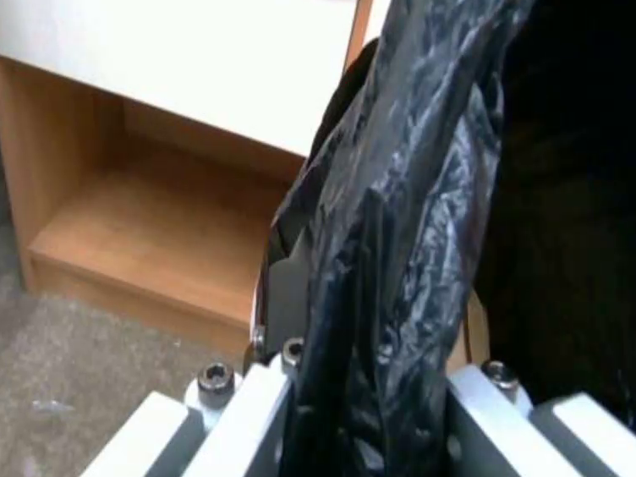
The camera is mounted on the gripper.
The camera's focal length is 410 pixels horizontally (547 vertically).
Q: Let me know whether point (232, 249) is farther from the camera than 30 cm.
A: yep
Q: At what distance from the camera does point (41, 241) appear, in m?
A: 0.54 m
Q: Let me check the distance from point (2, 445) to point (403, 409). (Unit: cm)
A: 53 cm
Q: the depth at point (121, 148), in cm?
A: 72 cm
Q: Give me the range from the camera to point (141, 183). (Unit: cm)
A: 67 cm
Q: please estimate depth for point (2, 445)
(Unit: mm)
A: 428 mm
